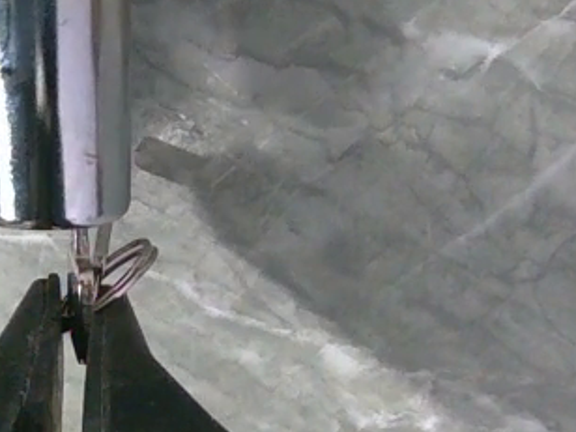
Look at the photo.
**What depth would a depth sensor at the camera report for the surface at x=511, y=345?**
6.5 in

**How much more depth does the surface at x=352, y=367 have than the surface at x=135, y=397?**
3.4 in

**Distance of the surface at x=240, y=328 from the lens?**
7.1 in

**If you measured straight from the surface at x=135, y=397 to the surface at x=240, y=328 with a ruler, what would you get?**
3.6 in

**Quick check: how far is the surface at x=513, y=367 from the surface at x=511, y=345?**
0.2 in

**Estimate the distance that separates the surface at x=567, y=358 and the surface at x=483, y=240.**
1.0 in

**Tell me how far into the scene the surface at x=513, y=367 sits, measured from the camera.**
6.5 in

